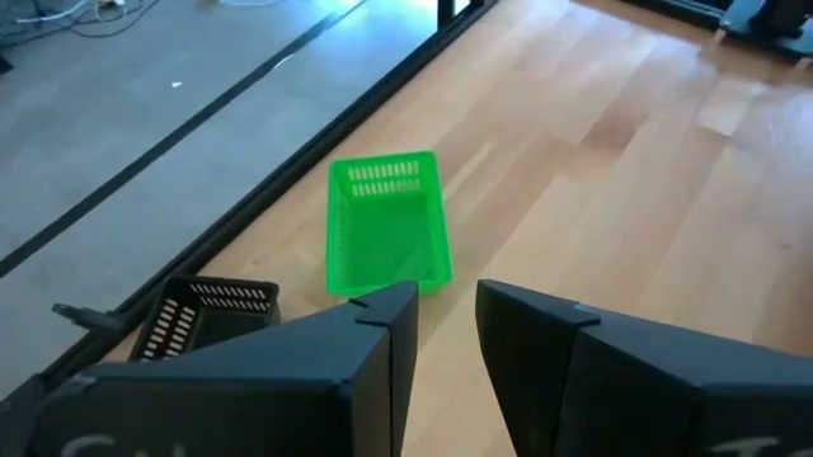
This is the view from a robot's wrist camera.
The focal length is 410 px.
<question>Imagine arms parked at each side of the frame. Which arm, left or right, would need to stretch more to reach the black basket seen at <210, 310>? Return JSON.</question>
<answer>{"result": "right"}</answer>
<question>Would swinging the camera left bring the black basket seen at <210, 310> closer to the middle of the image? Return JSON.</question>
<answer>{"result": "yes"}</answer>
